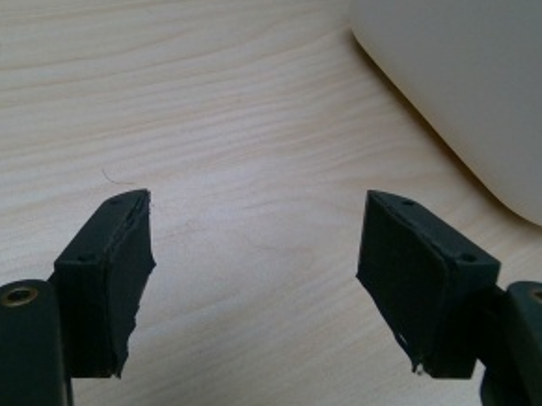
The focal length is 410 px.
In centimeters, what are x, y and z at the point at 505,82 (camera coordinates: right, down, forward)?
(8.8, -4.5, 16.3)

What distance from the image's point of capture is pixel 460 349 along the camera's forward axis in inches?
2.98

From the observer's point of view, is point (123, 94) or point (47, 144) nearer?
point (47, 144)

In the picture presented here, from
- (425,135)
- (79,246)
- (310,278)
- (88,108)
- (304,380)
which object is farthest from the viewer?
(425,135)

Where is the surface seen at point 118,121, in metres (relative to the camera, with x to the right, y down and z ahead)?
(-0.068, -0.036, 0.172)

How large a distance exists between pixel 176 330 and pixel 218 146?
0.08 metres

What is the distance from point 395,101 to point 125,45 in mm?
143

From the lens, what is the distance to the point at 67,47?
0.19 metres

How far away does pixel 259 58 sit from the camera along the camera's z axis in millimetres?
215

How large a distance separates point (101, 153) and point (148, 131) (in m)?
0.02

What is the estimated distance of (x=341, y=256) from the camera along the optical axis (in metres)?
0.16

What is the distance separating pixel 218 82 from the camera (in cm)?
19.9

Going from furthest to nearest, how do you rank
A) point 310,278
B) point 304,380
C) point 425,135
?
1. point 425,135
2. point 310,278
3. point 304,380

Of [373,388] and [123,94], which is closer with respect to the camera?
[373,388]

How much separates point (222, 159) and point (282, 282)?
59mm

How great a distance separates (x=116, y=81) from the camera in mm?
185

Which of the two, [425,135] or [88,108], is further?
[425,135]

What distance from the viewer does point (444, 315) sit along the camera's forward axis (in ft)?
0.24

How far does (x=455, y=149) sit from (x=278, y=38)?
0.11 m

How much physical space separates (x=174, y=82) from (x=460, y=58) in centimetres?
12.6

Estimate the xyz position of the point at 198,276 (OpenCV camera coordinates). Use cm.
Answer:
(-2.6, 2.6, 14.3)

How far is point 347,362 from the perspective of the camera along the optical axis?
0.14m

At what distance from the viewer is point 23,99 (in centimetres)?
16.7
